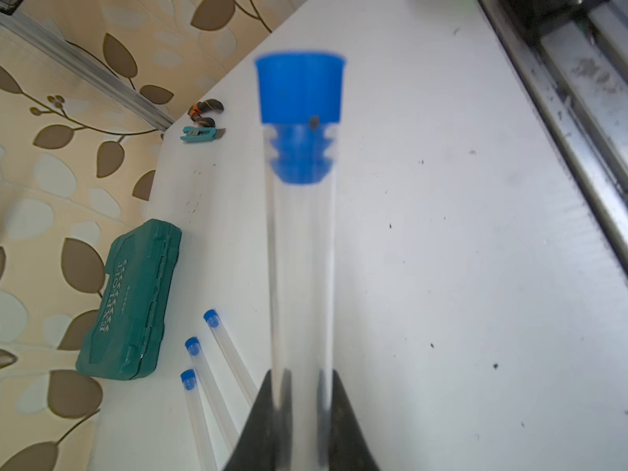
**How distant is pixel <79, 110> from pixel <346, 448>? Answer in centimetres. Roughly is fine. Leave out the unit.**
84

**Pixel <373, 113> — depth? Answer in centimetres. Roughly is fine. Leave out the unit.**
32

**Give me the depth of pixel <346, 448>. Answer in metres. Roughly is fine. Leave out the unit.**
0.06

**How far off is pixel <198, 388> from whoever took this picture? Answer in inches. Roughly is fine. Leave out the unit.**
13

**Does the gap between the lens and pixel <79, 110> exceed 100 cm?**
no

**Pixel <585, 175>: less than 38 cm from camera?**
yes

